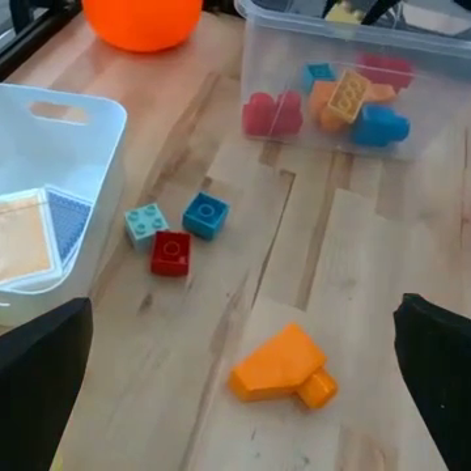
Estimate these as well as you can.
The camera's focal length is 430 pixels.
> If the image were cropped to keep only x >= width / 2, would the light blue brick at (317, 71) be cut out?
no
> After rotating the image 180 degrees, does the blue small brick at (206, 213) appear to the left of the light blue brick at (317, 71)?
no
